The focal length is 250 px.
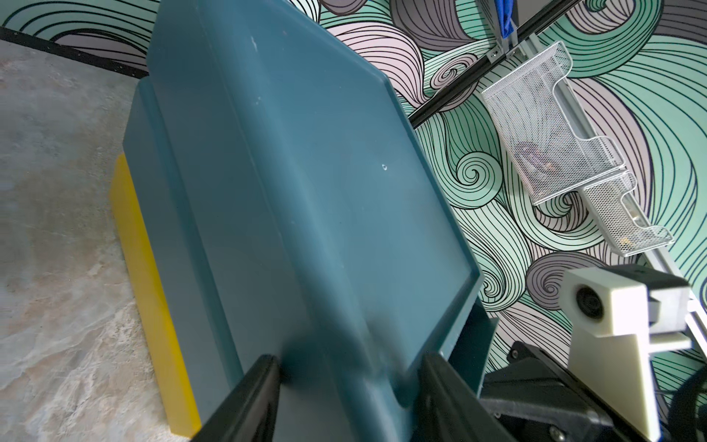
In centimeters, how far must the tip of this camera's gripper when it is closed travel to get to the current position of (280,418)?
3.6

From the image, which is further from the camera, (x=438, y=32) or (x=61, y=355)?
(x=438, y=32)

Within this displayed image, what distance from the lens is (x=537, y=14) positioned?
0.564 m

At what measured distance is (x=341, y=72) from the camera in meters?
0.173

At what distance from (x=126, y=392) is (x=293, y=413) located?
0.658ft

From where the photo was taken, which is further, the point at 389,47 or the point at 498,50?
the point at 498,50

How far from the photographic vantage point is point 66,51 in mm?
272

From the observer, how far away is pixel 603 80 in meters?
0.534

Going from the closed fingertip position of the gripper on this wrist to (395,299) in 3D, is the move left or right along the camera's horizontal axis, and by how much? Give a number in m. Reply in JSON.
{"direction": "right", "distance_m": 0.022}

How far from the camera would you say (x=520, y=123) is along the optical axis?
0.555 meters

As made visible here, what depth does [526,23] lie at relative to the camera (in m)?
0.578

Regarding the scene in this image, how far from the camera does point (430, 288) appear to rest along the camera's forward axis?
15.0 centimetres

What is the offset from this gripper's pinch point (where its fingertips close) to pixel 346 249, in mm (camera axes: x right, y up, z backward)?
(-2, 40, -11)

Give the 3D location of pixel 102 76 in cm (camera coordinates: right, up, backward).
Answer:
(-28.6, 16.0, -28.6)

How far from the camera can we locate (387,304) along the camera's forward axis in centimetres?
11.2

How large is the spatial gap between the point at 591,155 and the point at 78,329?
78.8 centimetres

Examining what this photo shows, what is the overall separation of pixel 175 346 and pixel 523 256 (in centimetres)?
75.2

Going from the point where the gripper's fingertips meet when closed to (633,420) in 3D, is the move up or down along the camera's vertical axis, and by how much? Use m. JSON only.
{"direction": "down", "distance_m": 0.059}

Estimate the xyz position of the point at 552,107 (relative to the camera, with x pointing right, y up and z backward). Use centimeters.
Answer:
(43.7, 23.4, -53.2)

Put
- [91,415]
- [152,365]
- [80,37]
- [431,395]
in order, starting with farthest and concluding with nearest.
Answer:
[80,37] > [152,365] > [91,415] > [431,395]

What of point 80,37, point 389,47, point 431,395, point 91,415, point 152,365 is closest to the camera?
point 431,395

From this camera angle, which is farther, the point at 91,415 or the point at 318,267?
the point at 91,415

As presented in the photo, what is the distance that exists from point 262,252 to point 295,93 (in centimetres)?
7.4

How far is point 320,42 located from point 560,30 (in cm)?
70.5

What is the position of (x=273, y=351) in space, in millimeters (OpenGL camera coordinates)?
(-31, -49, -101)

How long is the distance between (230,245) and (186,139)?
6.0 cm

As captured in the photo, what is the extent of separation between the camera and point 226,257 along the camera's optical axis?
11.7 centimetres
